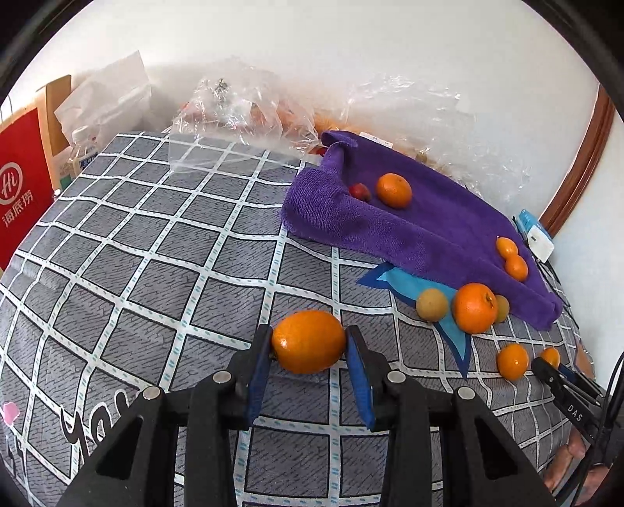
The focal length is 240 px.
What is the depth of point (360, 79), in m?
0.333
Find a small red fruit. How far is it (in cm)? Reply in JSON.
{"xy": [360, 191], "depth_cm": 21.2}
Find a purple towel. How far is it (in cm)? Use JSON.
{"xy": [429, 218], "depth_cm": 25.9}
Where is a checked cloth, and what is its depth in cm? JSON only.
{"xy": [156, 242], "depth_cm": 14.0}
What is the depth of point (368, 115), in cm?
33.9
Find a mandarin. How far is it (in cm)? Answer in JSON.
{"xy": [394, 190], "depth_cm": 22.7}
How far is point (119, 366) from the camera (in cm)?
8.5
